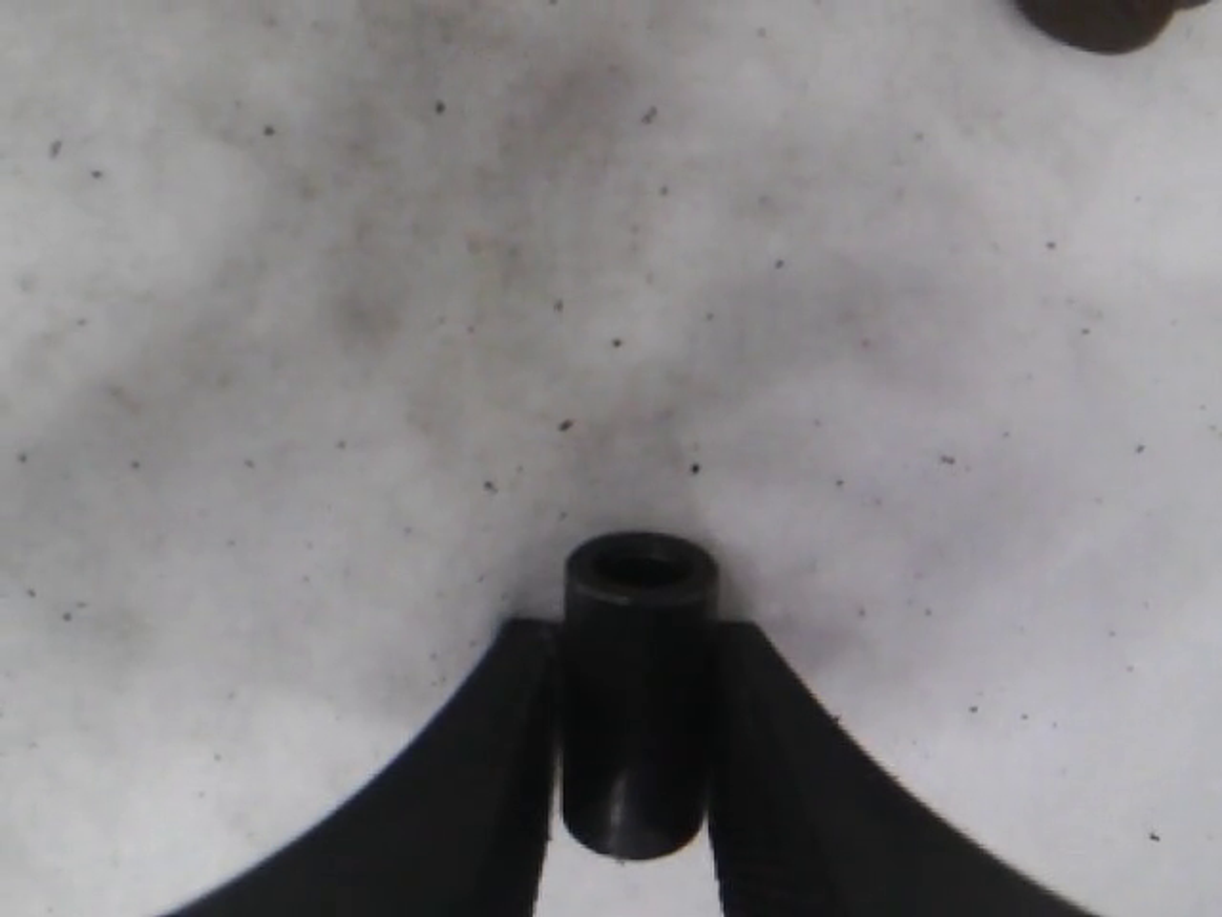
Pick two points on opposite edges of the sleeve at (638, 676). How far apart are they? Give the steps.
Real size ≈ 3.7 cm
Edges: (638, 532), (638, 860)
Apparent size = 860 - 532 = 328 px
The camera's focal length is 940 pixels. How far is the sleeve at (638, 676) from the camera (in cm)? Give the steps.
Distance = focal length * real size / apparent size = 940 * 3.7 / 328 = 10.6 cm
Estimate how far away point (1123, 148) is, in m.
0.105
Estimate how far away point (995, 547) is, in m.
0.121
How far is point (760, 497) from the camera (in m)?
0.114
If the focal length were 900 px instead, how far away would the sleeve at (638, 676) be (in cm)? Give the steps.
Distance = focal length * real size / apparent size = 900 * 3.7 / 328 = 10.2 cm
